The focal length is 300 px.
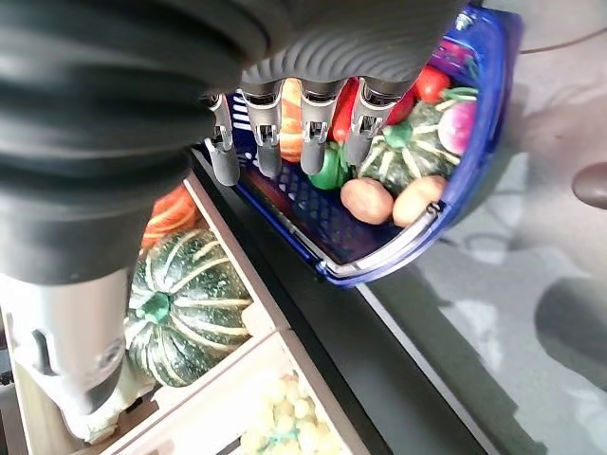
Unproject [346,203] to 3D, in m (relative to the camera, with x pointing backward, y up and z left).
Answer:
(-0.502, 0.068, -0.096)

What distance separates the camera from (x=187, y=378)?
38.9 cm

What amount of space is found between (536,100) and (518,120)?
38 millimetres

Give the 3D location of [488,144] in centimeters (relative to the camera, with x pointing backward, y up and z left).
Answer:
(-27.7, 9.2, -18.4)

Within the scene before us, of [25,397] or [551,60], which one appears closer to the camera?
[25,397]

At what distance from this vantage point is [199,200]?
0.432 metres

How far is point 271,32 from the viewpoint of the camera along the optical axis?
0.198ft

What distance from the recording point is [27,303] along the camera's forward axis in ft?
0.175

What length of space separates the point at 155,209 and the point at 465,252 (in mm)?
611

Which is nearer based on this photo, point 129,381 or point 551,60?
point 129,381

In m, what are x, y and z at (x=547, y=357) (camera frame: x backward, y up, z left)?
(-0.570, -0.218, -0.493)

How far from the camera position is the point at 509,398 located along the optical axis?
0.621 meters

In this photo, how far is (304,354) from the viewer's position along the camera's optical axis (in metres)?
0.347

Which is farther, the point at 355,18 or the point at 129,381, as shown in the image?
the point at 129,381

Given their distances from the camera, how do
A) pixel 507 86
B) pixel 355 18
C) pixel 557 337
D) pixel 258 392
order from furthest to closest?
pixel 557 337 > pixel 258 392 > pixel 507 86 > pixel 355 18

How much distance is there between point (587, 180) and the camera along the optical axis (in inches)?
18.08

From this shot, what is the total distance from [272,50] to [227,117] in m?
0.069

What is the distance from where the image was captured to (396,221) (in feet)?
1.526

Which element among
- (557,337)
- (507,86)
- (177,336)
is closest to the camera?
(507,86)

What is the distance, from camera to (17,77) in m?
0.038

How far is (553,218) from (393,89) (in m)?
0.603

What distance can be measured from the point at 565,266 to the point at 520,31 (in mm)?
463

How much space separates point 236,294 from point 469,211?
20.29 inches
